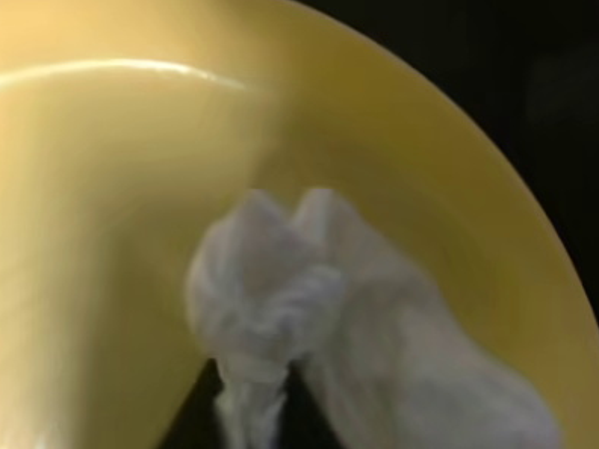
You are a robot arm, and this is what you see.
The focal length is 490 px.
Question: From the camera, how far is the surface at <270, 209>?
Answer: 9.9 centimeters

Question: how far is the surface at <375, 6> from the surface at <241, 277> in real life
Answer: 6.7 centimeters

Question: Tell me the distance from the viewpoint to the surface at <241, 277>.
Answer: 9.6 centimeters

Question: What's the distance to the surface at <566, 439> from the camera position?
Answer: 10.1 centimeters

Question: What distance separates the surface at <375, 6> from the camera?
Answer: 11.2 centimeters

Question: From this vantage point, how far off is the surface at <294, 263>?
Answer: 9.9 centimeters

